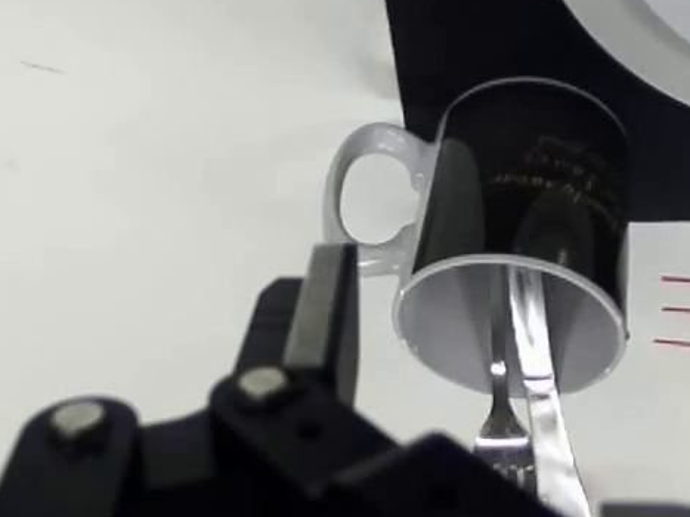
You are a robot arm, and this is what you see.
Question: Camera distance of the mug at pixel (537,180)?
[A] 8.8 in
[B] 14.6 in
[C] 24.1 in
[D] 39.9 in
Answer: B

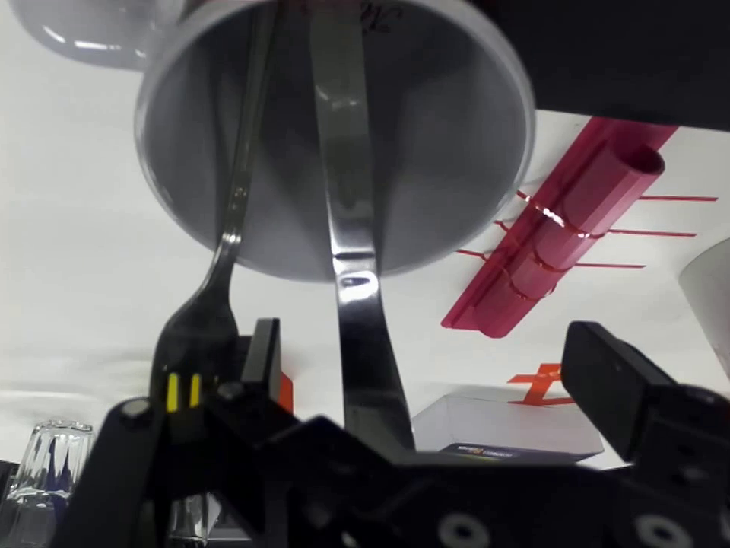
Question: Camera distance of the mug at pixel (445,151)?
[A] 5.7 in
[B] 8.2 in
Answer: A

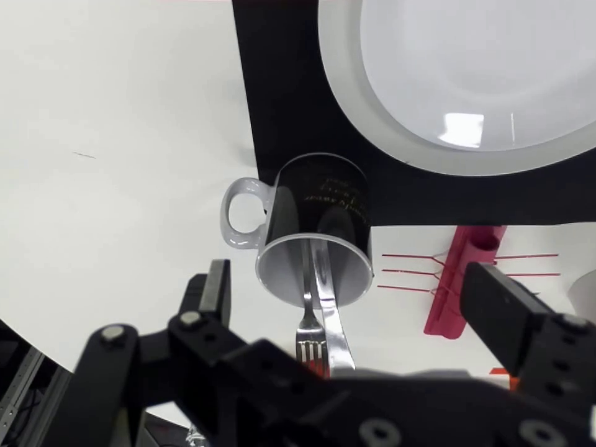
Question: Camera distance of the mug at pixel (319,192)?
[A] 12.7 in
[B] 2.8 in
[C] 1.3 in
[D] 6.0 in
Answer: A

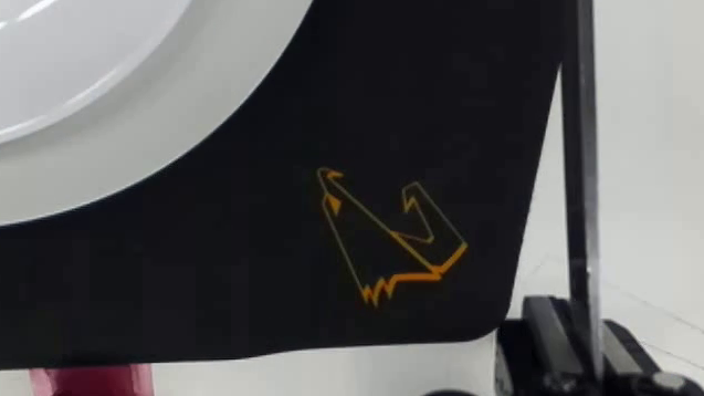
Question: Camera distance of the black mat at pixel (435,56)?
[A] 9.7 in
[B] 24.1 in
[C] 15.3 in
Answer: A

